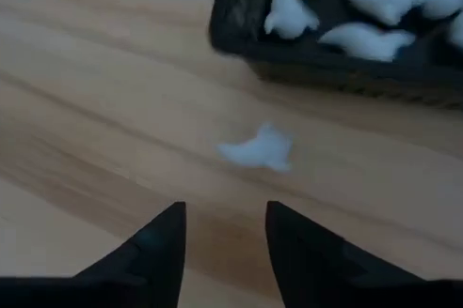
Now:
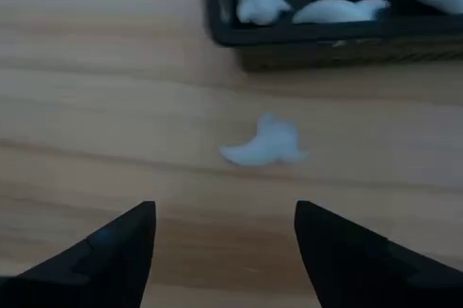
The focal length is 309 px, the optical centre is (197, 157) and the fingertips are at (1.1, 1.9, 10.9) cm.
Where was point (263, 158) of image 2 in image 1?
[253, 161]
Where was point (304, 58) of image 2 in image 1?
[313, 78]
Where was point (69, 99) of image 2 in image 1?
[104, 68]
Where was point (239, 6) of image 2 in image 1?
[268, 15]
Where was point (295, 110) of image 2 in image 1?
[295, 124]
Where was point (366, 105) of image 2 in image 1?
[365, 136]
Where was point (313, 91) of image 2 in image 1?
[318, 111]
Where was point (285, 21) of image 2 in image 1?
[308, 39]
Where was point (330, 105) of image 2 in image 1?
[330, 128]
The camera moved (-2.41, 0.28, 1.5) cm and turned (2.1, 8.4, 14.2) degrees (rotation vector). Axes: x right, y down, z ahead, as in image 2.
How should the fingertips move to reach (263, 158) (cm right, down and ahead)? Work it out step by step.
Same point in image 1: (253, 161)
Lens distortion: small
With the camera's turn undone = (253, 161) rotated by (-2.1, -8.4, -14.2) degrees = (208, 164)
Shift in x = 208 - 263 = -55 px
Pixels from centre = 208 - 197 = 11 px
Depth = (focal length · move right - pixels from centre · move ahead) / shift = (309 · (-2.41) - 11 · 1.5) / (-55) = (-744.69 - 16.5) / (-55) = -761.19 / (-55) = 13.8 cm
Right of the camera = (x - centre x) · depth / focal length = (263 - 197) · 13.8 / 309 = 2.9 cm
Down from the camera = (y - centre y) · depth / focal length = (158 - 157) · 13.8 / 309 = 0.0 cm
Offset = (right, down, depth) - fingertips = (2.9, 0.0, 13.8) - (1.1, 1.9, 10.9) = (1.8, -1.9, 2.9) cm
Would closing now pinch that exact spot? no
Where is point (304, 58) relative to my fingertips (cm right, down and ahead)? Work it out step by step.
Same point in image 1: (313, 78)
Lens distortion: small
With the camera's turn undone = (313, 78) rotated by (-2.1, -8.4, -14.2) degrees = (243, 73)
Shift in x = 243 - 304 = -61 px
Pixels from centre = 243 - 197 = 46 px
Depth = (focal length · move right - pixels from centre · move ahead) / shift = (309 · (-2.41) - 46 · 1.5) / (-61) = (-744.69 - 69) / (-61) = -813.69 / (-61) = 13.3 cm
Right of the camera = (x - centre x) · depth / focal length = (304 - 197) · 13.3 / 309 = 4.6 cm
Down from the camera = (y - centre y) · depth / focal length = (58 - 157) · 13.3 / 309 = -4.3 cm
Offset = (right, down, depth) - fingertips = (4.6, -4.3, 13.3) - (1.1, 1.9, 10.9) = (3.5, -6.2, 2.4) cm
Would closing now pinch that exact spot? no
